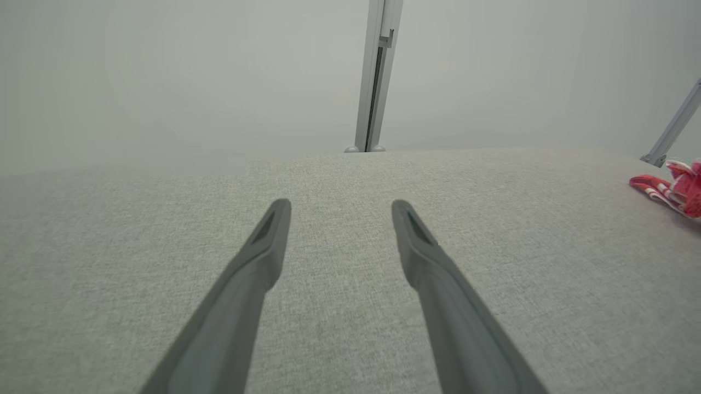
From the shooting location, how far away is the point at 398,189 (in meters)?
0.28

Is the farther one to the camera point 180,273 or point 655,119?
point 655,119

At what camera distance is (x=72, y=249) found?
0.19 m

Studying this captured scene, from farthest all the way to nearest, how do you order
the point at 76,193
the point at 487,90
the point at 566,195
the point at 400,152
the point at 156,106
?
the point at 487,90 → the point at 156,106 → the point at 400,152 → the point at 566,195 → the point at 76,193

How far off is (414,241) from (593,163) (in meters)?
0.47

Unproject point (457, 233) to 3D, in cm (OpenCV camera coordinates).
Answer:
(8.9, 4.0, 22.7)

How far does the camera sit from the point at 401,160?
359mm

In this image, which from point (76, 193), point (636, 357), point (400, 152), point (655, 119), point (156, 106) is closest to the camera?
point (636, 357)

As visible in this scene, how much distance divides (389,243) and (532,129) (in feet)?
2.60

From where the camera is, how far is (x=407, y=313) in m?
0.16

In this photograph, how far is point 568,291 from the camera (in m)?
0.18

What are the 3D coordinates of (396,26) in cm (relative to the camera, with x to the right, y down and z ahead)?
(9.5, -33.7, 56.8)

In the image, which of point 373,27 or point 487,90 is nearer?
point 373,27

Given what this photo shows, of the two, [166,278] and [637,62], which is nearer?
[166,278]

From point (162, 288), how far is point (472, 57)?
0.73 meters

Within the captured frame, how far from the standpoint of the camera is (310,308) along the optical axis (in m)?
0.16

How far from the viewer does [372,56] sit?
59.2 cm

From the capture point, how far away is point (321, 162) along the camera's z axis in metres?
0.34

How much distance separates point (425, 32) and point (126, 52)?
0.60 m

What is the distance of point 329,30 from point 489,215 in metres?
0.48

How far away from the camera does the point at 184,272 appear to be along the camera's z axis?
0.17 metres

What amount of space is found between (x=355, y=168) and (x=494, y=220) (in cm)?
15.7

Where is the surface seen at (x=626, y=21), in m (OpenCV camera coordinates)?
(0.707, -0.424, 0.655)
